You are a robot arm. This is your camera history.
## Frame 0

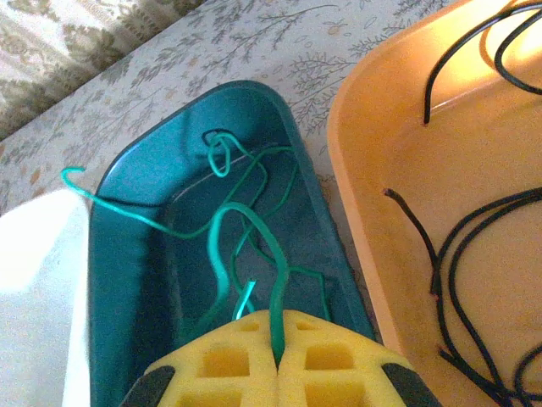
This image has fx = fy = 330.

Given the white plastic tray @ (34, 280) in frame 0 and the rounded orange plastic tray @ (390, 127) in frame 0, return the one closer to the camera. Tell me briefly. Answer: The rounded orange plastic tray is closer to the camera.
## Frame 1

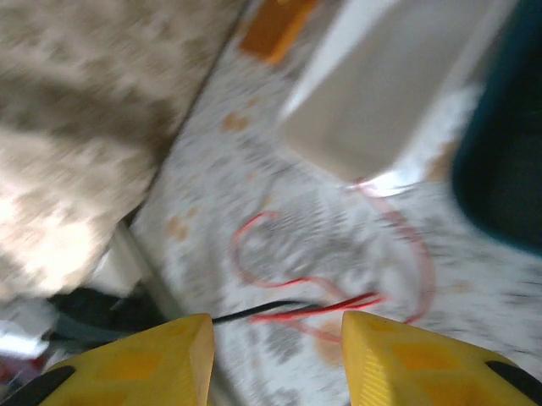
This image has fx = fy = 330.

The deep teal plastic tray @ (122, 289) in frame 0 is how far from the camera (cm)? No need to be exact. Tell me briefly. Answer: I'd estimate 23 cm.
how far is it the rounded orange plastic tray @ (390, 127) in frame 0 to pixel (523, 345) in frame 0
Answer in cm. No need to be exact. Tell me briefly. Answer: I get 13 cm.
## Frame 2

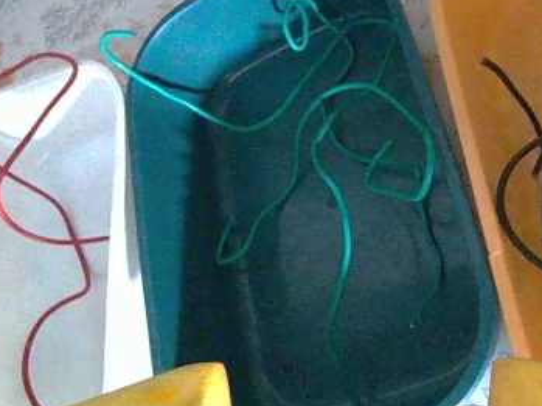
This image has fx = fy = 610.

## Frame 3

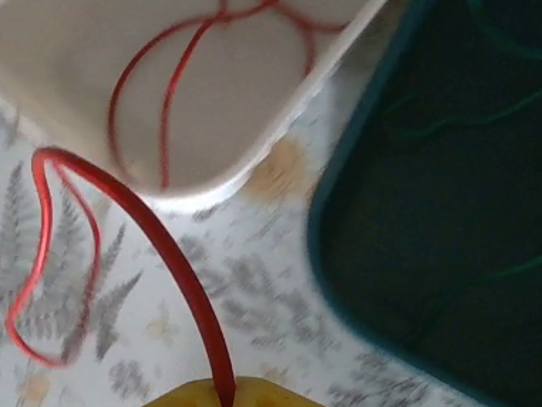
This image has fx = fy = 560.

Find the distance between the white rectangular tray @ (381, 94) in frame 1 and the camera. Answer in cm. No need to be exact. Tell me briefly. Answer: It's roughly 36 cm from the lens.
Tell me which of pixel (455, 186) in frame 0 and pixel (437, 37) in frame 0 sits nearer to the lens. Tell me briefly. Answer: It's pixel (437, 37) in frame 0.
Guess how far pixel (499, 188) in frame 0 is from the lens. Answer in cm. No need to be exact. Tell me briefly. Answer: Close to 17 cm.
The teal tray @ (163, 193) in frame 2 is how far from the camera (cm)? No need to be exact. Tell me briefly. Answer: Maybe 34 cm.
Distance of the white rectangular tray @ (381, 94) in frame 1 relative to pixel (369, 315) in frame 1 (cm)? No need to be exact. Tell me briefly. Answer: The distance is about 32 cm.
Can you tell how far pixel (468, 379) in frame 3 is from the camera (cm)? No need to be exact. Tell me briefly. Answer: I'd estimate 27 cm.
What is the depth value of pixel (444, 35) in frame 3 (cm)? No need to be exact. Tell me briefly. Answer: Maybe 31 cm.
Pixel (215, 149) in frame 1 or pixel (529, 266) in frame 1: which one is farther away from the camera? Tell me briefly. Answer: Pixel (215, 149) in frame 1 is the farther one.
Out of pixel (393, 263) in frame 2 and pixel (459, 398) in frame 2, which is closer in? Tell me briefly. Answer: pixel (459, 398) in frame 2
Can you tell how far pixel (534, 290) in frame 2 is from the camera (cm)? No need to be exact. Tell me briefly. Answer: I'd say 24 cm.
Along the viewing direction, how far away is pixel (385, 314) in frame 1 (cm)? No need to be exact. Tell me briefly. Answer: The depth is 28 cm.
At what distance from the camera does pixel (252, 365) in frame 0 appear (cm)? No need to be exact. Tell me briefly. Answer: About 7 cm from the camera.
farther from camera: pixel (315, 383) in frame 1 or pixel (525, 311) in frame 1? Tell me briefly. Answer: I think pixel (315, 383) in frame 1.
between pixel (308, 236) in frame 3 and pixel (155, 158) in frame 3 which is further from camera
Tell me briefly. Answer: My answer is pixel (155, 158) in frame 3.
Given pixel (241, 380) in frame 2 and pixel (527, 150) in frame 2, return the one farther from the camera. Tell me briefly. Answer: Pixel (241, 380) in frame 2 is further.
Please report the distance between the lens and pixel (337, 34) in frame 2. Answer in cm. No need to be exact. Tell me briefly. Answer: Estimated at 35 cm.
